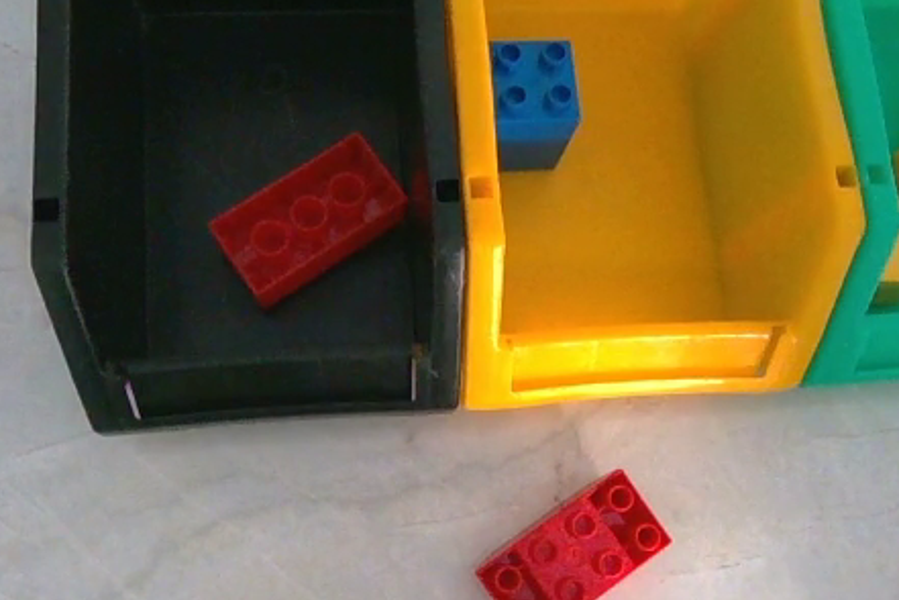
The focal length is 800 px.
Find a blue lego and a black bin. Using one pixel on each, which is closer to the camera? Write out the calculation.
Blue lego: pixel (531, 96), depth ≈ 27.9 cm
Black bin: pixel (78, 290), depth ≈ 22.7 cm
Compare the depths: 22.7 < 27.9
Closer: black bin
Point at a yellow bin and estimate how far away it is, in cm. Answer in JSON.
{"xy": [649, 356], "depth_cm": 26.7}
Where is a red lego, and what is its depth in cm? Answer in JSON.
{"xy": [308, 217], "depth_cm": 28.6}
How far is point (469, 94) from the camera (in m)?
0.236
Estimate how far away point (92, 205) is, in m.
0.243
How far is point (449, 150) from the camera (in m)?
0.233
